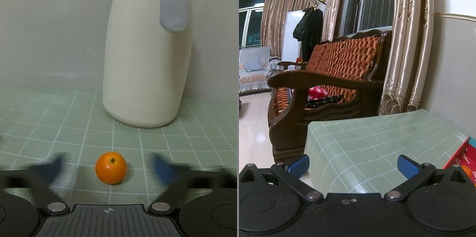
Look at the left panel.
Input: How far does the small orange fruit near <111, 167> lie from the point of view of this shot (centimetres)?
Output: 15.0
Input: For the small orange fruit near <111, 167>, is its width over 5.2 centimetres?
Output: no
